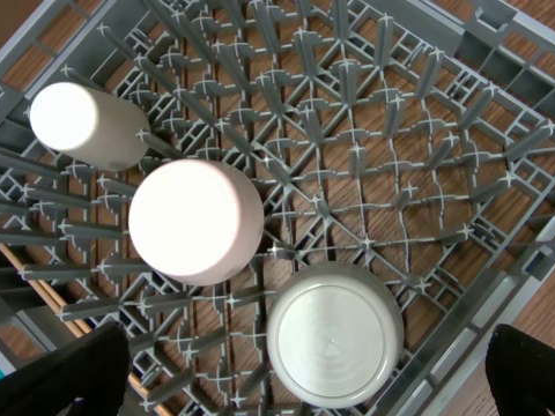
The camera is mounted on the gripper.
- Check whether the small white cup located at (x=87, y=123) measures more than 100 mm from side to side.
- Nope.
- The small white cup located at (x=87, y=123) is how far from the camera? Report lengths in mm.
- Looks like 306 mm.
